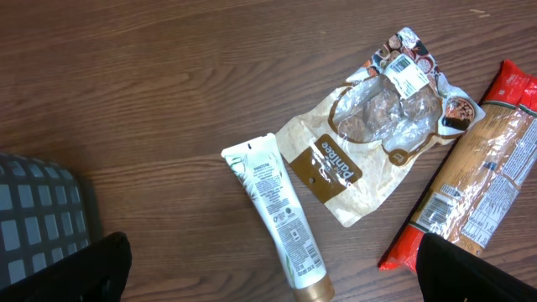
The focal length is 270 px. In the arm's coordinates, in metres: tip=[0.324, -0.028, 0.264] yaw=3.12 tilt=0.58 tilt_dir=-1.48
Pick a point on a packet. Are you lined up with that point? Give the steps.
Packet: at (353, 143)
Where the gripper would land: (282, 203)
Gap right in the picture: about 0.086 m
Gap up in the picture: about 0.074 m
Picture right, in the arm's axes = (cos(yaw), sin(yaw)) = (cos(3.12), sin(3.12)) = (-1.000, 0.022)
Picture up, in the arm's axes = (-sin(yaw), cos(yaw)) = (-0.022, -1.000)
Move = gap right * picture right + gap up * picture up = 0.086 * (-1.000, 0.022) + 0.074 * (-0.022, -1.000) = (-0.088, -0.072) m
New position = tip + move = (0.324, -0.028) + (-0.088, -0.072) = (0.236, -0.100) m
Length of the move = sqrt((-0.088)^2 + (-0.072)^2) = 0.114 m
Lined up (within 0.02 m)? 0.114 >= 0.02, so no
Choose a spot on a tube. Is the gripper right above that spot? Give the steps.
Tube: at (252, 158)
Where the gripper would land: (282, 203)
Gap right in the picture: about -0.038 m
Gap up in the picture: about 0.056 m
Picture right, in the arm's axes = (cos(yaw), sin(yaw)) = (cos(3.12), sin(3.12)) = (-1.000, 0.022)
Picture up, in the arm's axes = (-sin(yaw), cos(yaw)) = (-0.022, -1.000)
Move = gap right * picture right + gap up * picture up = -0.038 * (-1.000, 0.022) + 0.056 * (-0.022, -1.000) = (0.037, -0.057) m
New position = tip + move = (0.324, -0.028) + (0.037, -0.057) = (0.361, -0.085) m
Length of the move = sqrt(0.037^2 + (-0.057)^2) = 0.068 m
Lined up (within 0.02 m)? 0.068 >= 0.02, so no
